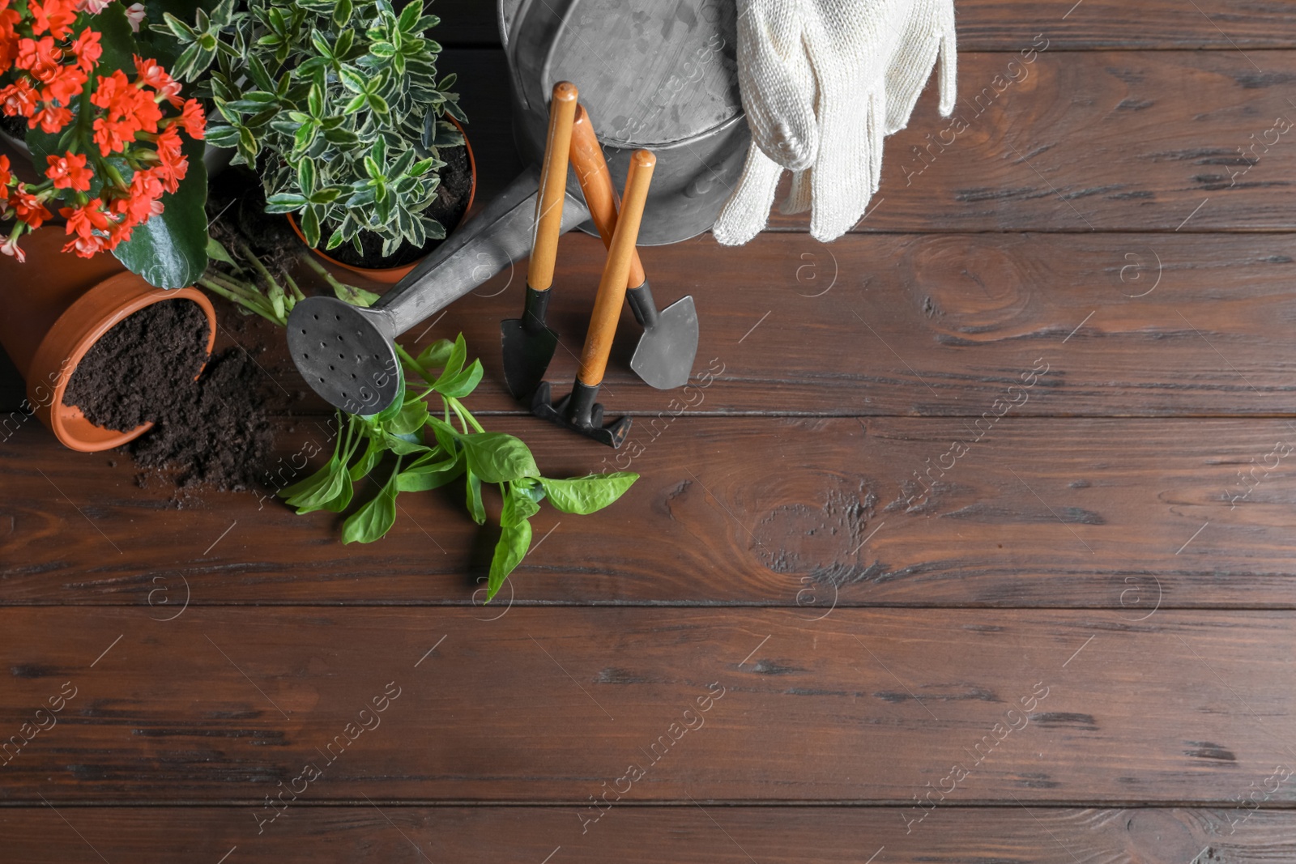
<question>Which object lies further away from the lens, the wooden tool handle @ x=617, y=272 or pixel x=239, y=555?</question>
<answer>Pixel x=239, y=555 is the farther one.</answer>
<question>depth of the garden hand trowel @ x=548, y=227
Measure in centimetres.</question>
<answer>I'd estimate 63.8 centimetres.</answer>
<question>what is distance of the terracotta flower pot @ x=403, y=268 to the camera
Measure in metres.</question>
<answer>0.720 metres or so.</answer>
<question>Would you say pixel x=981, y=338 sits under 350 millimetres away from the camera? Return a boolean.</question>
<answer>False</answer>
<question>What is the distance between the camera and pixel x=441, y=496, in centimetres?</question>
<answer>Approximately 76.5 centimetres.</answer>
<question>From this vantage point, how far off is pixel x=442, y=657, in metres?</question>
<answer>The camera is 0.757 metres from pixel x=442, y=657.</answer>
